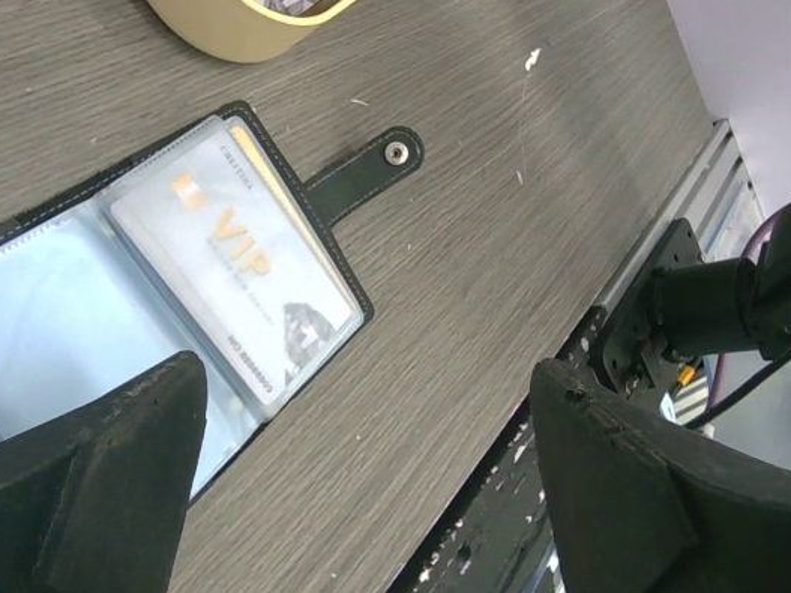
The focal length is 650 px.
**In the camera's view, would moving the gripper a little to the left bring it sideways nearer to the thin white credit card at 210,219?**
yes

**Which way should I slide the crop box to centre the thin white credit card at 210,219, right or left?**
left

**If this image were projected onto a see-through screen, is the beige tray at 210,15 on the left or right for viewers on the projector's side?**
left

